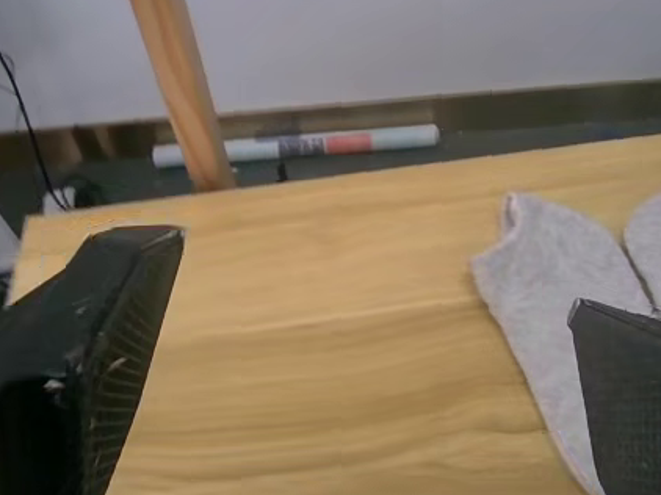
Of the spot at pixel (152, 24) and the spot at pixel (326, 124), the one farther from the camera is the spot at pixel (326, 124).
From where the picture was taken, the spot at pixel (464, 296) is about 32.8 cm away.
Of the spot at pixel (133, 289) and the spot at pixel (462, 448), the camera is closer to the spot at pixel (133, 289).
